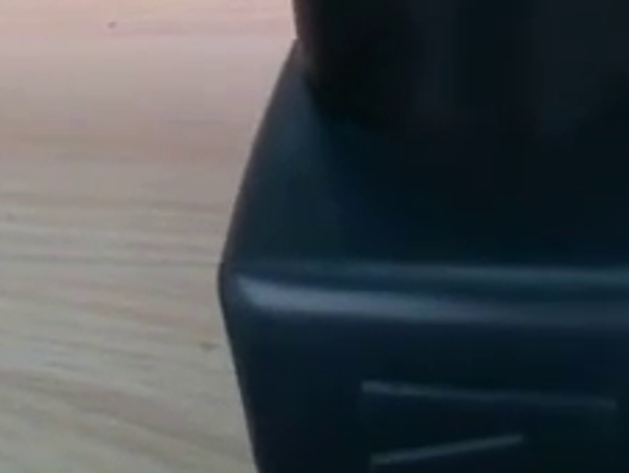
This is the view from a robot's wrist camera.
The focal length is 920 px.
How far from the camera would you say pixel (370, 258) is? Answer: 6.1 centimetres
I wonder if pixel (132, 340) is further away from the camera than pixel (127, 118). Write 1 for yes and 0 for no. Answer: 0
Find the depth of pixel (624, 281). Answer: 5.8 centimetres
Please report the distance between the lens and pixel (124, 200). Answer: 24.0 centimetres
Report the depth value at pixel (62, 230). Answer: 23.2 centimetres
